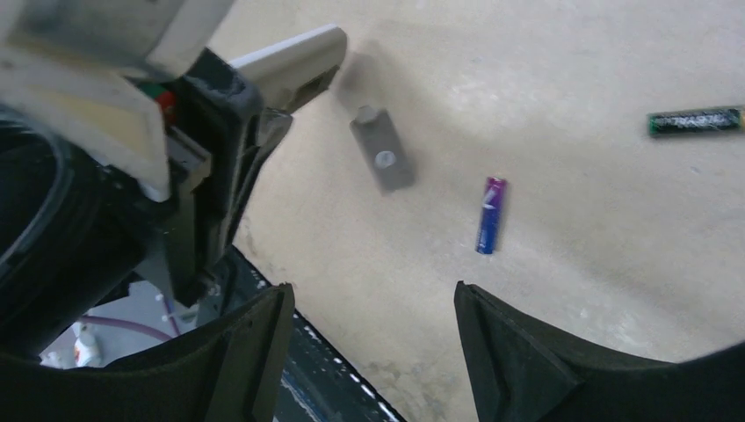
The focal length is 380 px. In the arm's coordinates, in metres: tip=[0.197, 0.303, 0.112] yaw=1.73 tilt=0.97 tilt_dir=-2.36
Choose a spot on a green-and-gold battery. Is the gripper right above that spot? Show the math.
Green-and-gold battery: at (707, 120)
Where the gripper would land: (478, 252)
Error right in the picture: about 0.097 m
Error up in the picture: about 0.063 m
Picture right, in the arm's axes = (cos(yaw), sin(yaw)) = (cos(1.73), sin(1.73)) = (-0.159, 0.987)
Picture up, in the arm's axes = (-sin(yaw), cos(yaw)) = (-0.987, -0.159)
Move = error right * picture right + error up * picture up = 0.097 * (-0.159, 0.987) + 0.063 * (-0.987, -0.159) = (-0.078, 0.086) m
Goal = tip + move = (0.197, 0.303) + (-0.078, 0.086) = (0.119, 0.389) m
Distance to move = sqrt((-0.078)^2 + 0.086^2) = 0.116 m
Lined up (within 0.02 m)? 0.116 >= 0.02, so no
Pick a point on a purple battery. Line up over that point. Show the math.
Purple battery: at (495, 189)
Where the gripper would land: (478, 252)
Error right in the picture: about 0.010 m
Error up in the picture: about 0.035 m
Picture right, in the arm's axes = (cos(yaw), sin(yaw)) = (cos(1.73), sin(1.73)) = (-0.159, 0.987)
Picture up, in the arm's axes = (-sin(yaw), cos(yaw)) = (-0.987, -0.159)
Move = error right * picture right + error up * picture up = 0.010 * (-0.159, 0.987) + 0.035 * (-0.987, -0.159) = (-0.036, 0.004) m
Goal = tip + move = (0.197, 0.303) + (-0.036, 0.004) = (0.161, 0.307) m
Distance to move = sqrt((-0.036)^2 + 0.004^2) = 0.036 m
Lined up before the move (within 0.02 m)? 0.036 >= 0.02, so no
